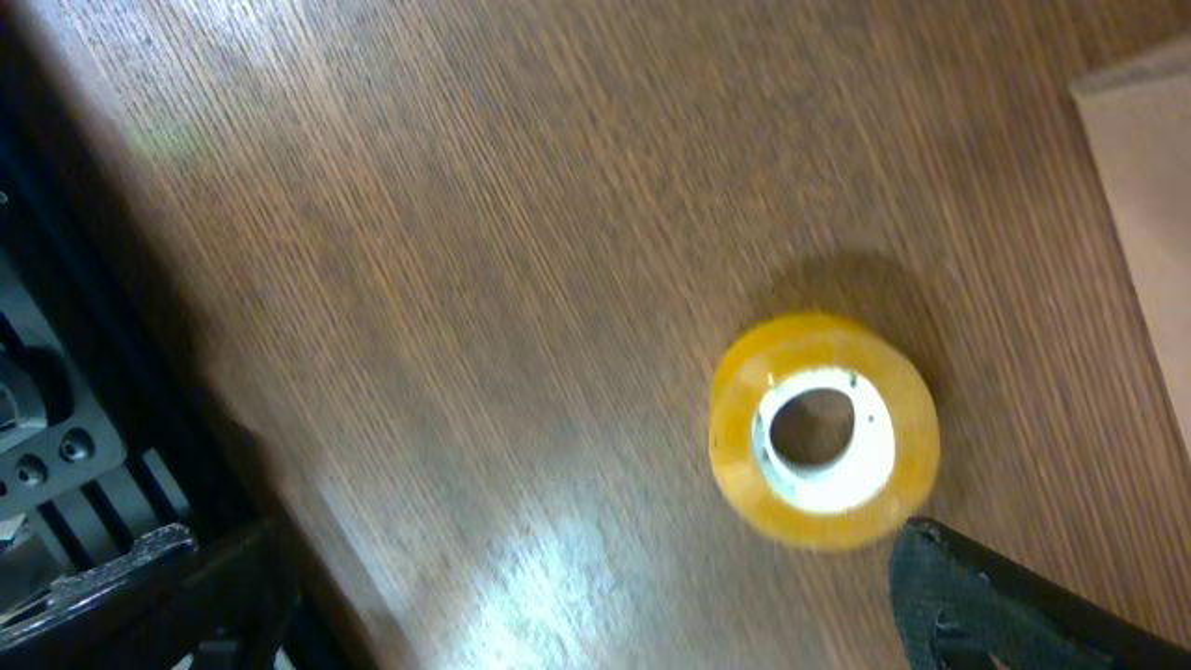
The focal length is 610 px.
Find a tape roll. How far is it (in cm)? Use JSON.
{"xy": [825, 505], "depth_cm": 15.0}
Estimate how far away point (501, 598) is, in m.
0.19
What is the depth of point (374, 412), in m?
0.18
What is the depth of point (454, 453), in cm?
18.1
